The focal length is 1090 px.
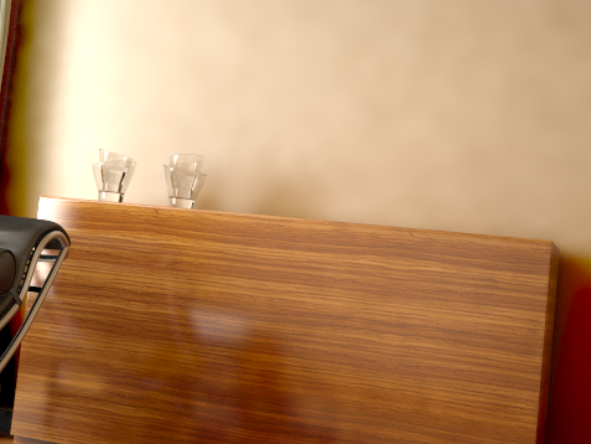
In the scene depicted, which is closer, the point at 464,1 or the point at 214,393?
the point at 214,393

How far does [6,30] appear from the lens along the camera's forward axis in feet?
13.3

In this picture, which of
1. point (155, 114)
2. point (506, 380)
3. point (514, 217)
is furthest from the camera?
point (155, 114)

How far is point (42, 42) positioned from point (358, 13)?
1270 millimetres

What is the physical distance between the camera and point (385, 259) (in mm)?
3342

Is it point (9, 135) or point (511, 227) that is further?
point (9, 135)

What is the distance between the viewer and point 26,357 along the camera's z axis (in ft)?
12.0

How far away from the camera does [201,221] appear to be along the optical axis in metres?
3.52

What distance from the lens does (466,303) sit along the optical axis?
3267 mm

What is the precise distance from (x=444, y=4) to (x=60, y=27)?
149 cm

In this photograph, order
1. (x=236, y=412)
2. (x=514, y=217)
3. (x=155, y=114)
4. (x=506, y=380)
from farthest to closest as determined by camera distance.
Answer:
(x=155, y=114), (x=514, y=217), (x=236, y=412), (x=506, y=380)

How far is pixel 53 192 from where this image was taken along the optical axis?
13.7 ft

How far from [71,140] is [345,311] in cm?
142

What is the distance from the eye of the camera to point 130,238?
11.7 feet

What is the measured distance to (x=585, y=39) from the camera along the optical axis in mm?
3672

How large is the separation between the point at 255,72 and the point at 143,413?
1.29 metres

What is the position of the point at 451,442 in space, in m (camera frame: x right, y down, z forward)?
(0.44, 0.63, 3.25)

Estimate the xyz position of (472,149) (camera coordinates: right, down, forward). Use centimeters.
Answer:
(59, -25, 374)

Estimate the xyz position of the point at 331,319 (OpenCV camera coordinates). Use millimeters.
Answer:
(106, 294, 3373)

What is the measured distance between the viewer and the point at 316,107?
3904mm

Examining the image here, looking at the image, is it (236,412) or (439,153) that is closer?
(236,412)

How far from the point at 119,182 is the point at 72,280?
0.38 metres

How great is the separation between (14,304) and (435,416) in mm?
1257
